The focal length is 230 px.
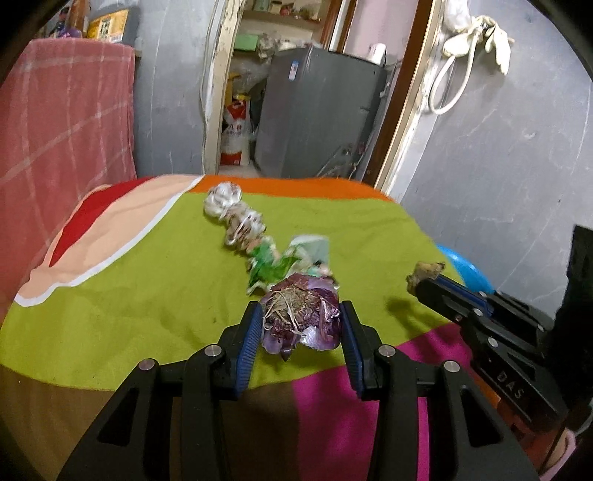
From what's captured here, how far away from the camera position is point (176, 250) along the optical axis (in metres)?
0.185

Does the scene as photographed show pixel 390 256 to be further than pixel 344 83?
No

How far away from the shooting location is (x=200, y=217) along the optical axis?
221 mm

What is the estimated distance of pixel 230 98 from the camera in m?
1.223

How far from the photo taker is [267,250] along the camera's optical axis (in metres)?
0.175

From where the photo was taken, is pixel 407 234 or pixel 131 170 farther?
pixel 131 170

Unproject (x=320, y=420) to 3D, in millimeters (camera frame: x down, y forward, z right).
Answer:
(98, 103, 13)

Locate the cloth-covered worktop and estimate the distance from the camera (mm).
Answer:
[156,296], 143 mm

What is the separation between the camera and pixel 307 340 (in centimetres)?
10.0

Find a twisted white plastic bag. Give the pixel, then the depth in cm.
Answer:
(234, 215), 19.7 cm

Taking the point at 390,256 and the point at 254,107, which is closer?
the point at 390,256

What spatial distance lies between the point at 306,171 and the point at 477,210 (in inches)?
33.38

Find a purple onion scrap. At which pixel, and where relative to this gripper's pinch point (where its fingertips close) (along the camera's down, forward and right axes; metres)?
[302,318], offset (-0.003, -0.028, 0.002)

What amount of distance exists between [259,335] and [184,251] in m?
0.124

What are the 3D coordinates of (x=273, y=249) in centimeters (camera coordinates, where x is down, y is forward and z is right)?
(0.0, 17.8, -1.9)

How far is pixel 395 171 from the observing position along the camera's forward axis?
87.6 centimetres

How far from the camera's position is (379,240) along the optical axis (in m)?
0.248

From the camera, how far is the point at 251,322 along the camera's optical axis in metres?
0.097

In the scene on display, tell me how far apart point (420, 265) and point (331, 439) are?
129 millimetres

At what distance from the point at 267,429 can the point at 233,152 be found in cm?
160.5
